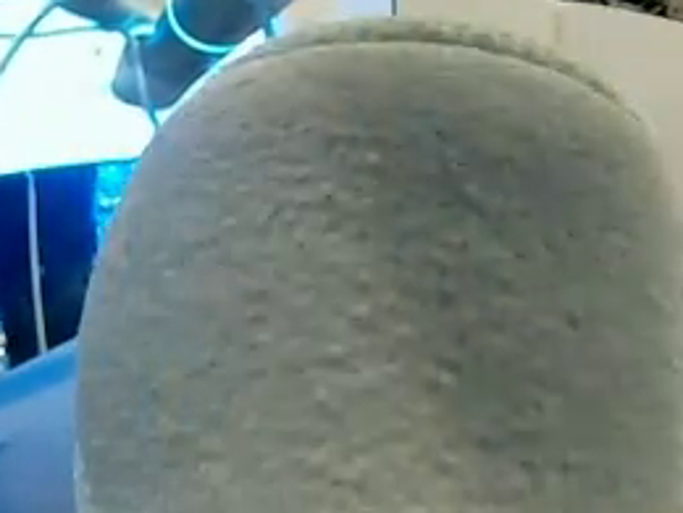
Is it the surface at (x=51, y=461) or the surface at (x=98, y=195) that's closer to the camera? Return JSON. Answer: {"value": "surface at (x=51, y=461)"}
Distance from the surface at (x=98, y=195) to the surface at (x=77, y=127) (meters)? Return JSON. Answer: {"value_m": 0.46}
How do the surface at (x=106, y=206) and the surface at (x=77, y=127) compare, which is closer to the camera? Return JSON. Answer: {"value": "surface at (x=77, y=127)"}
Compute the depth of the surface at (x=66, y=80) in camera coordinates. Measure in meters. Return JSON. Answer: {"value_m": 1.66}
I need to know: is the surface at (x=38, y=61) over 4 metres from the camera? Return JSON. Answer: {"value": false}
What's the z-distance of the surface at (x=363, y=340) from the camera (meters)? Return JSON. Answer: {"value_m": 0.05}
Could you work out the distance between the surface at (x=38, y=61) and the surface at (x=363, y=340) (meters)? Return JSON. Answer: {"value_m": 2.00}
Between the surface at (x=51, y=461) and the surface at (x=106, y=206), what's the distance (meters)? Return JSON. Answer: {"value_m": 2.03}
